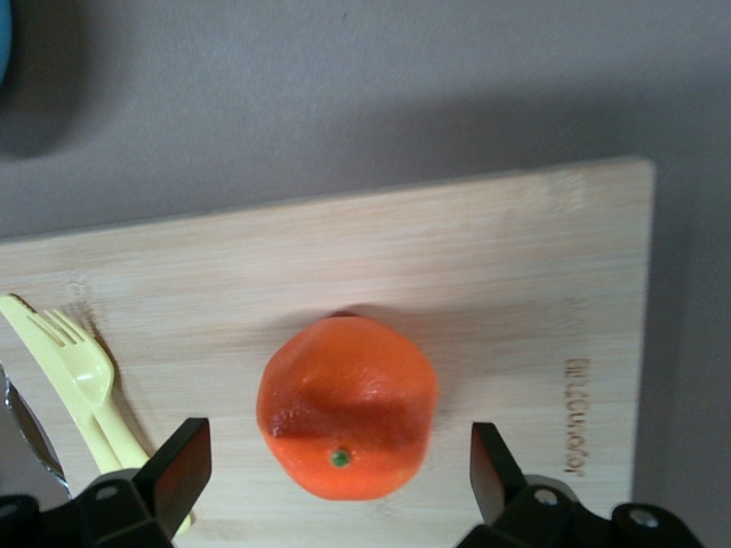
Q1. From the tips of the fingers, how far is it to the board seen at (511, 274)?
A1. 99 millimeters.

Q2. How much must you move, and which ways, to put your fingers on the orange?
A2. Right by 2 millimeters / up by 17 millimeters / back by 2 millimeters.

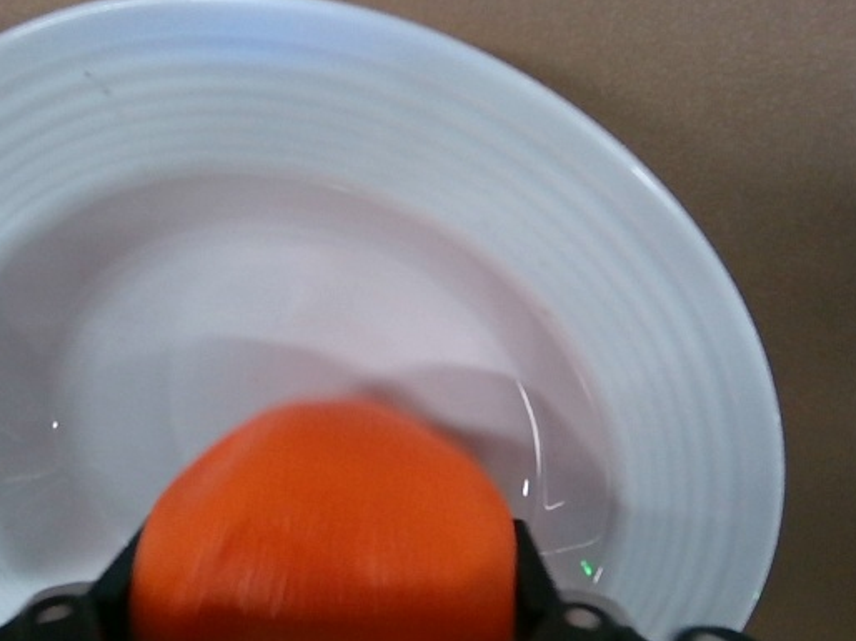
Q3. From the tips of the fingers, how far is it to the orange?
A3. 60 millimeters.

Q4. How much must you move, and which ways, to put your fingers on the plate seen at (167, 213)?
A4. Left by 35 millimeters / up by 87 millimeters / back by 19 millimeters.

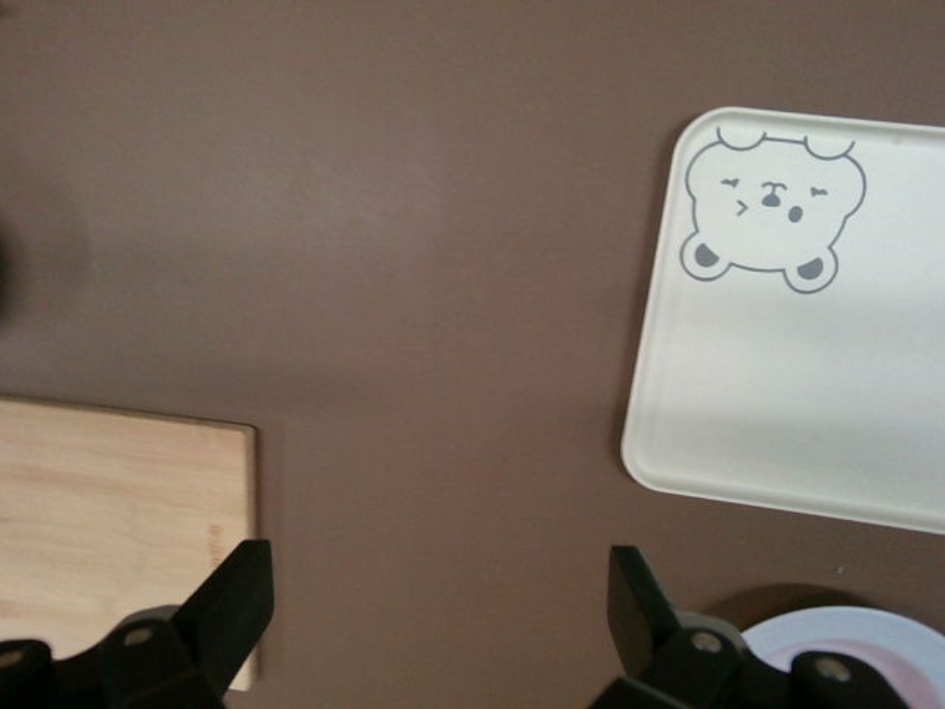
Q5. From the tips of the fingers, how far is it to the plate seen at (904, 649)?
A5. 429 millimeters.

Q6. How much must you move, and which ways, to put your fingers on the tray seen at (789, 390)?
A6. Right by 232 millimeters / up by 20 millimeters / forward by 244 millimeters.

